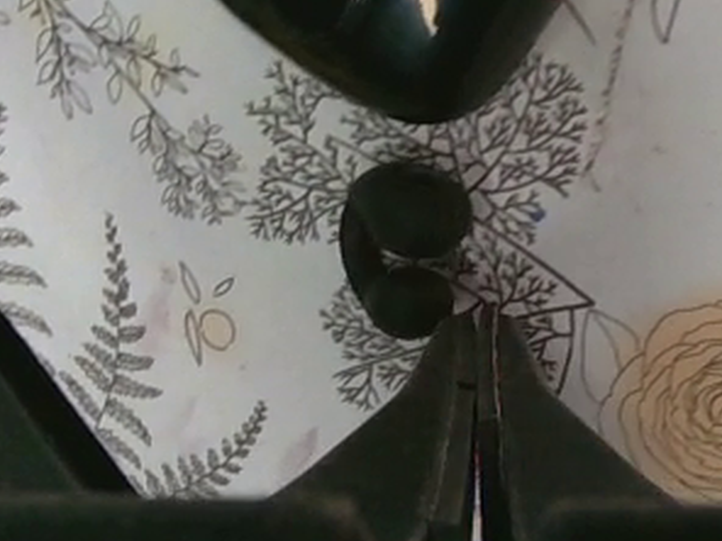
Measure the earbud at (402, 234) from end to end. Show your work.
Physical size ≈ 2.7 cm
Endpoints: (382, 329), (418, 165)
Apparent size = √((418 − 382)² + (329 − 165)²) = 168 px
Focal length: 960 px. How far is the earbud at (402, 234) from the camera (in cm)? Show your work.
Depth = focal length × physical size ÷ apparent size = 960 × 2.7 ÷ 168 = 15.4 cm
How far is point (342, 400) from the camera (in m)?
0.167
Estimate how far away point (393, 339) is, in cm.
16.2
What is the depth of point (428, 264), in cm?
15.5
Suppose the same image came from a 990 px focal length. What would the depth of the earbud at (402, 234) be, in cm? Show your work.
Depth = focal length × physical size ÷ apparent size = 990 × 2.7 ÷ 168 = 15.9 cm
